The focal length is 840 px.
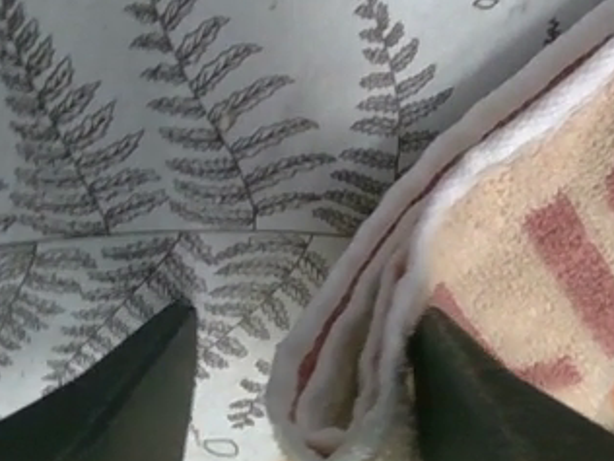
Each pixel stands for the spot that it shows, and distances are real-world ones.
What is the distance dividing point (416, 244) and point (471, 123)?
0.076 feet

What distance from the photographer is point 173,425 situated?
0.131 m

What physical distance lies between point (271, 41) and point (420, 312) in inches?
1.96

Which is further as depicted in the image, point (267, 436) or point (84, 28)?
point (267, 436)

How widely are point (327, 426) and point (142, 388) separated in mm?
43

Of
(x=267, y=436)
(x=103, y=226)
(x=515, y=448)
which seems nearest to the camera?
(x=515, y=448)

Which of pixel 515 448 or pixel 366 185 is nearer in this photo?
pixel 515 448

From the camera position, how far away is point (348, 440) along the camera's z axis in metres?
0.140

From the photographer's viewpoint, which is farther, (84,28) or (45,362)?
(45,362)

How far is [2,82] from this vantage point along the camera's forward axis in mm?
113

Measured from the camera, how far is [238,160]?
13.5 centimetres

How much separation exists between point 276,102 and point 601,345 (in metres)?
0.087

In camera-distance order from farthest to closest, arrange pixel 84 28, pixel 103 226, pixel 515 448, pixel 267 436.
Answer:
pixel 267 436
pixel 103 226
pixel 84 28
pixel 515 448

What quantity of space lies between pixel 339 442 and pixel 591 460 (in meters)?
0.065

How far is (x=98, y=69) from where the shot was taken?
0.117 meters

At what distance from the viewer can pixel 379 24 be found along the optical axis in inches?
5.07

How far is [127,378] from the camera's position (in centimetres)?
10.6

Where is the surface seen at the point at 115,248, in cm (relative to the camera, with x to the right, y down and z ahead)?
(-3.1, 0.3, 13.6)

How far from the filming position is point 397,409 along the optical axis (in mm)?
139

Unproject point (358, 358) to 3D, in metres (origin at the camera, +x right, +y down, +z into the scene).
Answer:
(0.008, 0.021, 0.138)

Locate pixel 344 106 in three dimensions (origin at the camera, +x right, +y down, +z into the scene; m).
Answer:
(0.006, -0.020, 0.136)

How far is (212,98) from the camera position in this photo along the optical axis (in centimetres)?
12.6
